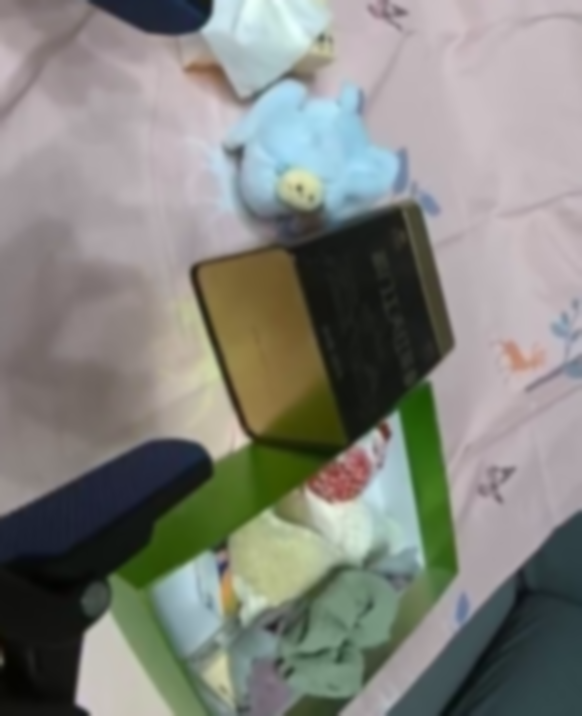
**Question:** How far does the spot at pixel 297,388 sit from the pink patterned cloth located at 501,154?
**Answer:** about 0.48 m

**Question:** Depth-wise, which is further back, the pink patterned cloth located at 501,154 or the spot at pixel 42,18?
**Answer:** the pink patterned cloth located at 501,154

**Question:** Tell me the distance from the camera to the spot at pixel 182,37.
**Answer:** about 0.31 m

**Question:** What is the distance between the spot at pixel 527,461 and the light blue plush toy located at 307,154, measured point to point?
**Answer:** about 0.52 m

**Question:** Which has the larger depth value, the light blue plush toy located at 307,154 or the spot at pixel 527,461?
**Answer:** the spot at pixel 527,461

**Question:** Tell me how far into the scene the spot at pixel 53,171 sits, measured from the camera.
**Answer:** about 0.26 m

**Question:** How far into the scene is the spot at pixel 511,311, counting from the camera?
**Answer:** about 0.64 m

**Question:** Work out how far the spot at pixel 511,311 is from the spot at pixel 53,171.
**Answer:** about 0.56 m

